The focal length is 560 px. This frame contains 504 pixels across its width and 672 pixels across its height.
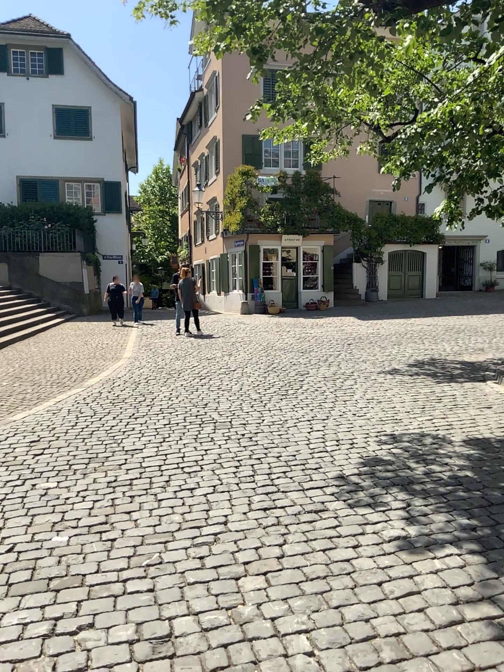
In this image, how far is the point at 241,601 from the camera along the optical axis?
2.69 meters

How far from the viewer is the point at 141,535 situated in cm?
340

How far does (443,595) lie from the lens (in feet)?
8.91

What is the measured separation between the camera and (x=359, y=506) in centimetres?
371

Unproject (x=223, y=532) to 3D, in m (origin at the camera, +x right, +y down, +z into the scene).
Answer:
(-0.18, 1.21, 3.40)

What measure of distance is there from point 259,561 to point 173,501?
1.03 metres

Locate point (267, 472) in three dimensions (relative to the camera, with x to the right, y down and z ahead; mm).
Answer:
(113, 1065, 4297)

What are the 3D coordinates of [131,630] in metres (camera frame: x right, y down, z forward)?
(-0.55, 1.33, 2.50)

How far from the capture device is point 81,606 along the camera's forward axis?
2.68 m

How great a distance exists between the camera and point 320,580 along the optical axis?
286 centimetres

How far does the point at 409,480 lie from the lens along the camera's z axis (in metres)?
4.06

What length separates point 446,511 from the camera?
3600 millimetres

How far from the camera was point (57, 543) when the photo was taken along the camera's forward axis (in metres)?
3.31

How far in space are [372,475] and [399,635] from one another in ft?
5.84
